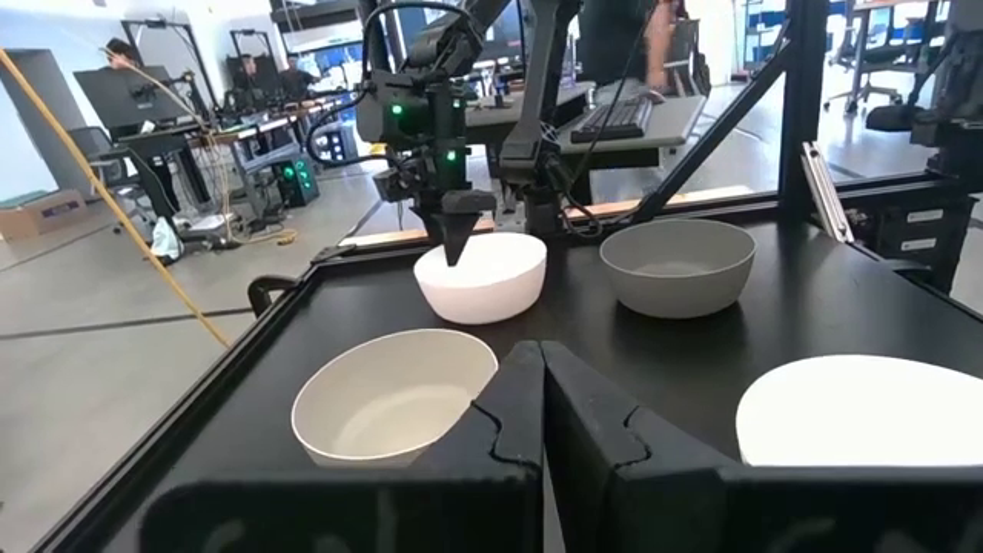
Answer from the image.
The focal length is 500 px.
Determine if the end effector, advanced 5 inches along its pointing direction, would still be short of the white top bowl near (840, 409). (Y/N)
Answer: Y
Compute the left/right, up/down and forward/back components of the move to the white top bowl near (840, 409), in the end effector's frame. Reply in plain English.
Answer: The hand-frame displacement from the fingertips to the white top bowl near (840, 409) is 8.6 inches right, 5.4 inches down and 7.2 inches forward.
